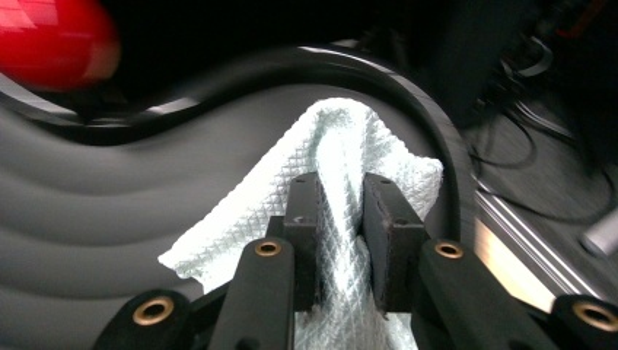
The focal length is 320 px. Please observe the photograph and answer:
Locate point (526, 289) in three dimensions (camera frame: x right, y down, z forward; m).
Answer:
(0.212, 0.111, 0.306)

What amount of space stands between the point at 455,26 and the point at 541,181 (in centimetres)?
68.3

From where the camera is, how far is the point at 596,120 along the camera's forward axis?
115.3cm

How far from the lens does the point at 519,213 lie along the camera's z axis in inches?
44.90

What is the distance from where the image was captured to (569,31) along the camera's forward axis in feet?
4.186

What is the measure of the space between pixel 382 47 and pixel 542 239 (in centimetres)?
90.3

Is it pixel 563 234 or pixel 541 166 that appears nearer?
pixel 563 234

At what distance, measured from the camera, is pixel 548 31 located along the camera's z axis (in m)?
1.239

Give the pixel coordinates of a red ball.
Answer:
(56, 40)

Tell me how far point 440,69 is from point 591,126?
0.590 meters

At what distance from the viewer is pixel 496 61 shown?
105.1cm

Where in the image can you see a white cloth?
(343, 156)

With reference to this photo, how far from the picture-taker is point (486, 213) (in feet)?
3.729

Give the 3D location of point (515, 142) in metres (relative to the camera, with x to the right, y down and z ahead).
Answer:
(0.880, -0.140, 1.341)

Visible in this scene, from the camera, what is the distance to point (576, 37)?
4.206ft

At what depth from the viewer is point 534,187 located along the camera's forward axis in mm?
1209

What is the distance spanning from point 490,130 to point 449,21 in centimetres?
53.1

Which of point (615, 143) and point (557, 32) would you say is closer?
point (615, 143)

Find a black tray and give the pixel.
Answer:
[110, 212]
